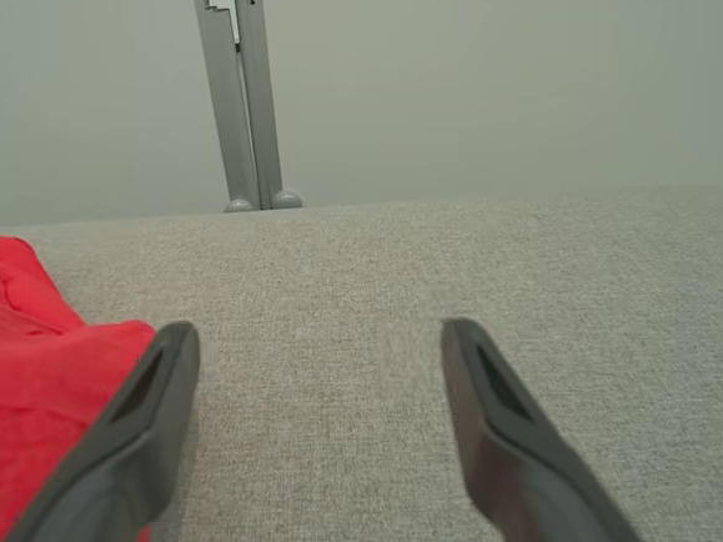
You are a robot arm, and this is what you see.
Operator: Please tell me the depth of the point at x=573, y=497 as seen from the camera. [millimeters] A rough figure will do.
Robot: Around 73 mm.
Operator: Which is further into the scene, the point at x=329, y=297 or the point at x=118, y=0?
Robot: The point at x=118, y=0.
Operator: Quick one: depth of the point at x=600, y=234, in millimeters? A rough figure will do.
Robot: Around 393 mm.
